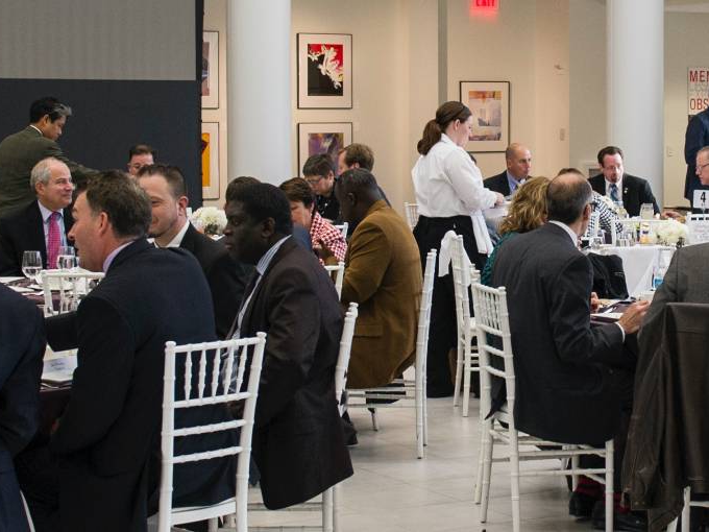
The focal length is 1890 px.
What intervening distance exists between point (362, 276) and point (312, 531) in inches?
50.6

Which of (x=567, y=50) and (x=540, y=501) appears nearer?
(x=540, y=501)

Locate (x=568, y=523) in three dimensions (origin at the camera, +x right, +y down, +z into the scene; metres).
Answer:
(0.66, 0.80, 5.81)

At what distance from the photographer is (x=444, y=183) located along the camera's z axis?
954 cm

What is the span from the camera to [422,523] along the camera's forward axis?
5926 mm

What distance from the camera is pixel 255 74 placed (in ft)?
38.0

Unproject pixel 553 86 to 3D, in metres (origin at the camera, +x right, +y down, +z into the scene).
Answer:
(1.97, -1.79, 18.69)

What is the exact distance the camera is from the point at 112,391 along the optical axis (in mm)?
4267

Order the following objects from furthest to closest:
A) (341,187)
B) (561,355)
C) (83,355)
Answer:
(341,187)
(561,355)
(83,355)

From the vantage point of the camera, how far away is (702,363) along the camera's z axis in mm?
4729

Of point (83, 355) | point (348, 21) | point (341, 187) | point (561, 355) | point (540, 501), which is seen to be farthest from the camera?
point (348, 21)

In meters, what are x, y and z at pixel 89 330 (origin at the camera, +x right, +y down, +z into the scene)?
(-0.58, 0.14, 4.24)

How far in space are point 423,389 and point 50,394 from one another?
281 cm

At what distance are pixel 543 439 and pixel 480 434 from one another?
2.35 meters

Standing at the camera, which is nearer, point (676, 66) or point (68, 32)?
point (68, 32)

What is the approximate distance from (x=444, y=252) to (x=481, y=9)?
892cm

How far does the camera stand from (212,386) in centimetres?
442

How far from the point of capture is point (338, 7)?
692 inches

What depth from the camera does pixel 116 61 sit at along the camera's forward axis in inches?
490

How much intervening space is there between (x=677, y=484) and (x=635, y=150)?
8057mm

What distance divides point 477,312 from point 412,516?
27.4 inches

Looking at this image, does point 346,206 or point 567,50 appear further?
point 567,50

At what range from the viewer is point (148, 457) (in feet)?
14.4
